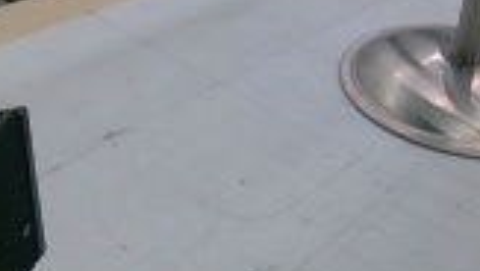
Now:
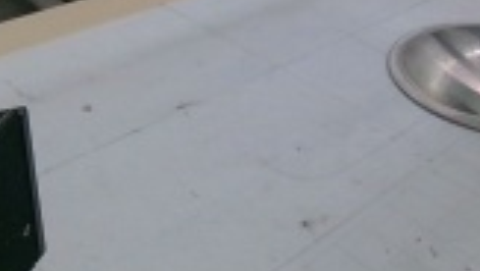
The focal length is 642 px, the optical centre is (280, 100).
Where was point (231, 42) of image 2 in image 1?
[167, 55]
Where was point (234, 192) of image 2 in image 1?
[169, 242]
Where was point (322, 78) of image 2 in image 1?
[268, 94]
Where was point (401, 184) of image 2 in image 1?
[359, 220]
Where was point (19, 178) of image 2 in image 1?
on the gripper
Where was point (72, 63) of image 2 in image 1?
out of view
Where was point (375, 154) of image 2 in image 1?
[329, 185]
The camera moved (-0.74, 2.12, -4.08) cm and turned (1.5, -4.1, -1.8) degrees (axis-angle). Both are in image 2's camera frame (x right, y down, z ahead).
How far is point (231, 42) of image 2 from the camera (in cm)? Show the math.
Match in image 1: (167, 55)
Lens distortion: small
With the camera's turn undone = (167, 55) rotated by (-1.5, 4.1, 1.8) degrees = (215, 69)
Shift in y = 69 - 42 = 27 px
Pixels from centre = 69 - 100 = -31 px
Depth = (focal length · move down - pixels from centre · move ahead) / shift = (642 · 2.12 - (-31) · (-4.08)) / 27 = (1361.04 - 126.48) / 27 = 1234.56 / 27 = 45.7 cm
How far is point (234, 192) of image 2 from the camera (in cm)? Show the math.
Match in image 1: (169, 242)
Lens distortion: small
With the camera's turn undone = (169, 242) rotated by (-1.5, 4.1, 1.8) degrees = (211, 255)
Shift in y = 255 - 192 = 63 px
Pixels from centre = 255 - 100 = 155 px
Depth = (focal length · move down - pixels from centre · move ahead) / shift = (642 · 2.12 - 155 · (-4.08)) / 63 = (1361.04 - (-632.4)) / 63 = 1993.44 / 63 = 31.6 cm
